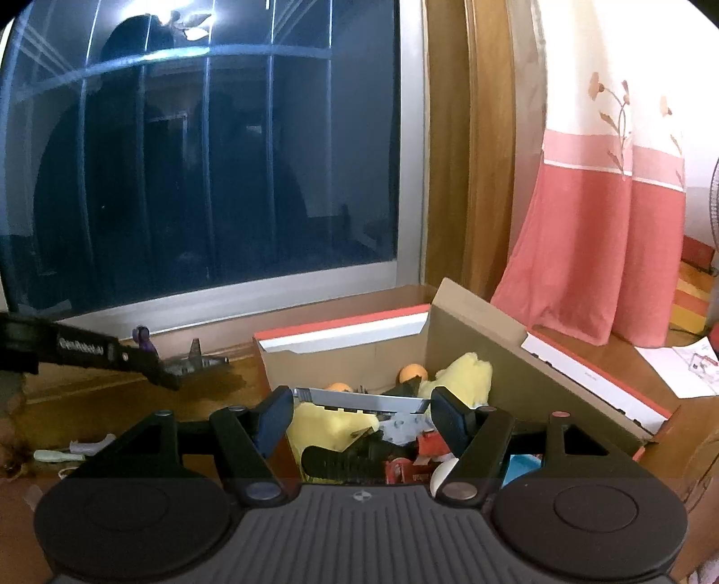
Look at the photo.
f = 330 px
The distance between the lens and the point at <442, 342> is 432 mm.
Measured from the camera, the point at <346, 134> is 450 mm away.
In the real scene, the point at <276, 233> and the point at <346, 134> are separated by 182 mm, point to point.
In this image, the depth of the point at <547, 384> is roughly 279 mm.
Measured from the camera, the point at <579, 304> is 582 mm away.
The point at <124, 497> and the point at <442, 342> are 416 mm apart.
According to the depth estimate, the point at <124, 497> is 44 mm from the camera.
